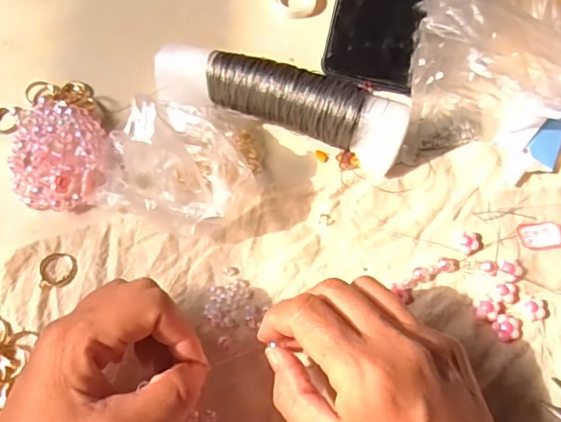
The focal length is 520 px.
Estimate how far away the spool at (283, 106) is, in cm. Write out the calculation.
Opposite edges: (156, 54), (403, 143)
True size: about 18.2 cm
Apparent size = sqrt((403 - 156)^2 + (143 - 54)^2) = 263 px
Depth = focal length * true size / apparent size = 520 * 18.2 / 263 = 36.0 cm
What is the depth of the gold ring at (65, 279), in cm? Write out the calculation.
Opposite edges: (39, 270), (77, 270)
True size: about 2.5 cm
Apparent size = 77 - 39 = 38 px
Depth = focal length * true size / apparent size = 520 * 2.5 / 38 = 34.2 cm
